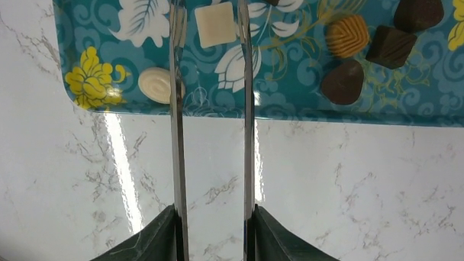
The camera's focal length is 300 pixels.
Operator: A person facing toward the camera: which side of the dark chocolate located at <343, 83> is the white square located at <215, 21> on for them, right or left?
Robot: right
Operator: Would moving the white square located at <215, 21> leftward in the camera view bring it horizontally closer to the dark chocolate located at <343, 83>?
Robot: no
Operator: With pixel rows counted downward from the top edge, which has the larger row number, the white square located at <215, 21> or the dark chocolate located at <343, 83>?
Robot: the dark chocolate
